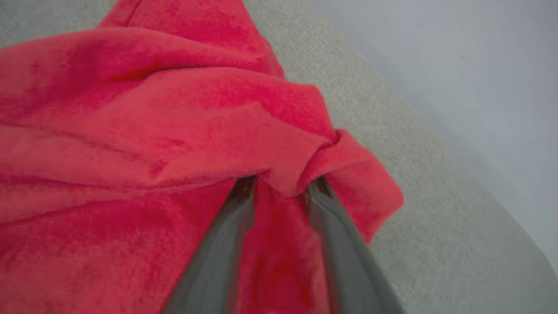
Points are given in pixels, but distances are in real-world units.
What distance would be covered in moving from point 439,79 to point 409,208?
0.727 feet

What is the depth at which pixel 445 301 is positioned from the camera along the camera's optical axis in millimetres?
187

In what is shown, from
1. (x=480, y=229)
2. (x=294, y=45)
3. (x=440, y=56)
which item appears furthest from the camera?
(x=440, y=56)

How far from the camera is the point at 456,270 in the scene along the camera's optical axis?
199 millimetres

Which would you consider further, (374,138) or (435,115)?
(435,115)

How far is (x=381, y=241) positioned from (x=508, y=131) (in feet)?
0.973

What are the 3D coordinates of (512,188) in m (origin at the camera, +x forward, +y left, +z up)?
(0.355, -0.419, -0.061)

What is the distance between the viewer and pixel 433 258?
0.189 meters

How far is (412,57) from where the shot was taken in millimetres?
296

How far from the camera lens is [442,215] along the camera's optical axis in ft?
0.669

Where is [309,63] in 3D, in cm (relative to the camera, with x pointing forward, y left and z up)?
(18.0, -2.7, 7.7)

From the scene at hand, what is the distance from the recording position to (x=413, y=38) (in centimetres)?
27.5

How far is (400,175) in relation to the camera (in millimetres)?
191

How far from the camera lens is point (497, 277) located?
22.8cm

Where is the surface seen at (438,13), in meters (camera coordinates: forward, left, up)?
(0.238, -0.189, 0.165)

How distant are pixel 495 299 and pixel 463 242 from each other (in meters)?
0.090

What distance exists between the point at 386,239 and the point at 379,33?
10.93 inches

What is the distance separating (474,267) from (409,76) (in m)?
0.262

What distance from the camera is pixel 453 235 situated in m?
0.206

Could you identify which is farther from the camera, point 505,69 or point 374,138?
point 505,69

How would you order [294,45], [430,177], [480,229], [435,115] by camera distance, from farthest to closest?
1. [435,115]
2. [480,229]
3. [430,177]
4. [294,45]

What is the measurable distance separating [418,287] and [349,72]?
0.200 metres

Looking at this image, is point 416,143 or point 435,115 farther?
point 435,115
